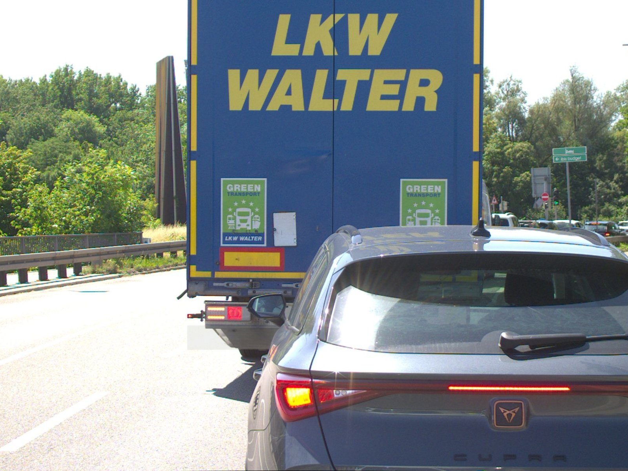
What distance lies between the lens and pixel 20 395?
11340 millimetres

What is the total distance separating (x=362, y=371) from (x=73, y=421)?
240 inches

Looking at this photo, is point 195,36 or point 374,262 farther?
point 195,36

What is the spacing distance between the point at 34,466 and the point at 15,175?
39.9 metres

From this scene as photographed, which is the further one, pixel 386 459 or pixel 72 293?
pixel 72 293

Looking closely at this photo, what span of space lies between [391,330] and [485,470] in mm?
552

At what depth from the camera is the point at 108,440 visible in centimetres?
904

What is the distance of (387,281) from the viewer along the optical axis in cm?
466

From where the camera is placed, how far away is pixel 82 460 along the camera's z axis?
329 inches

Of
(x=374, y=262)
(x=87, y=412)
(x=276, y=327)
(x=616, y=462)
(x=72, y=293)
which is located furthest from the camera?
(x=72, y=293)

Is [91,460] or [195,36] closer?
[91,460]

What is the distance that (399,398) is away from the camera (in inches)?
165

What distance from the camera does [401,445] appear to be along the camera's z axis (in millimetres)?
4222

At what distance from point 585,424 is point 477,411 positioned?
0.33m

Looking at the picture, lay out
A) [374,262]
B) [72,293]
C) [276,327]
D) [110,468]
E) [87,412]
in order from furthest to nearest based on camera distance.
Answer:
1. [72,293]
2. [87,412]
3. [110,468]
4. [276,327]
5. [374,262]

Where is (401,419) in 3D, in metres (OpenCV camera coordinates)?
(0.27, 0.57, 4.23)

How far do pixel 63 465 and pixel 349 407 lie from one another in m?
4.38

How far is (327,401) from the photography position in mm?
4222

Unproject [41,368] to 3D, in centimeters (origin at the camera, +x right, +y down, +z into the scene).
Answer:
(-273, 132, 1343)

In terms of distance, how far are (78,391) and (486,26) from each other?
4.68 m

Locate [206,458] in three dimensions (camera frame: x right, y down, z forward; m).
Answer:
(-0.68, 1.39, 8.44)

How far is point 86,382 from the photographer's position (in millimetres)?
12348

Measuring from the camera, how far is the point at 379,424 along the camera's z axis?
13.8 ft
